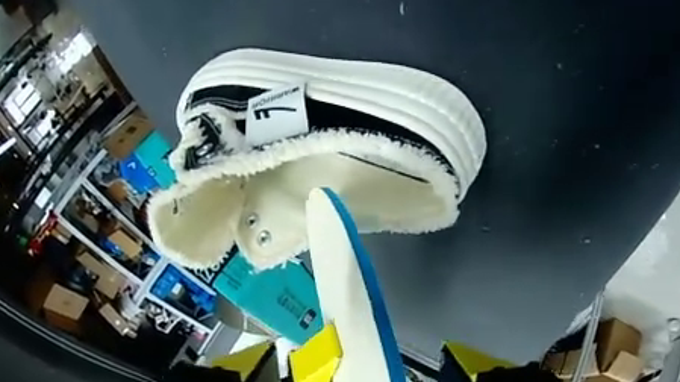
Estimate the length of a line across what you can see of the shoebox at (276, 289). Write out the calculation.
Real span ≈ 13.4 cm
Endpoints: (256, 318), (296, 262)
Span in the image = √((296 − 256)² + (318 − 262)²) = 69 px
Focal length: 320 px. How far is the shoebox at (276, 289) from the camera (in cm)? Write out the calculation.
Depth = focal length × real span ÷ span in the image = 320 × 13.4 ÷ 69 = 62.1 cm
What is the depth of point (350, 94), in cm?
14.4
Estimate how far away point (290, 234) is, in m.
0.202
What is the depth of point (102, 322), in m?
2.523
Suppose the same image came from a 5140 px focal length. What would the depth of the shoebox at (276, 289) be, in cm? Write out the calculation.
Depth = focal length × real span ÷ span in the image = 5140 × 13.4 ÷ 69 = 998.2 cm
